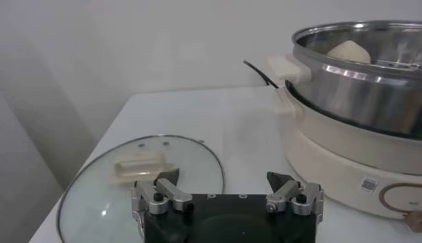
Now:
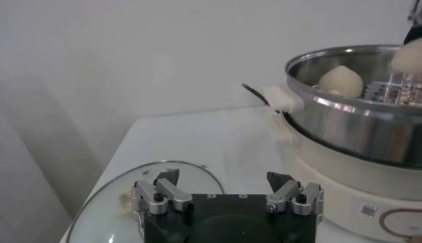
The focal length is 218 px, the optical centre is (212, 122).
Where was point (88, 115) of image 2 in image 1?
[83, 89]
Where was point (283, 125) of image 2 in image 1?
[287, 98]
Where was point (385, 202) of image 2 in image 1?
[386, 176]
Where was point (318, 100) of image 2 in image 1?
[327, 68]
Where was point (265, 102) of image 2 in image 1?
[266, 81]
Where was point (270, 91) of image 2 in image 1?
[275, 62]
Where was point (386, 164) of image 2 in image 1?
[393, 135]
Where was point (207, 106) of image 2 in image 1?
[206, 84]
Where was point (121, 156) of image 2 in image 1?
[117, 129]
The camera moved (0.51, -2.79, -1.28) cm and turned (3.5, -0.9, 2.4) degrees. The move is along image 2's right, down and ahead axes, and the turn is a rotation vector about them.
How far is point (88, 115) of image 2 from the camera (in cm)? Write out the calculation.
Match in image 1: (83, 89)
Lens distortion: small
Without the rotation = (83, 89) rotated by (-3.5, 0.9, -2.4) degrees = (87, 108)
Parallax in y = 108 − 115 = -7 px, too small to triangulate
Estimated depth ≈ 76.0 cm
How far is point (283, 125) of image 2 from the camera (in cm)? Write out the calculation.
Match in image 1: (287, 98)
Lens distortion: small
Without the rotation = (287, 98) rotated by (-3.5, 0.9, -2.4) degrees = (290, 108)
Parallax in y = 108 − 125 = -17 px
Pixels from centre = 108 − 122 = -14 px
Depth = (focal length × move down − pixels from centre × move ahead) ÷ parallax = (218 × (-2.79) − (-14) × (-1.28)) ÷ (-17) = (-608.22 − 17.92) ÷ (-17) = -626.14 ÷ (-17) = 36.8 cm
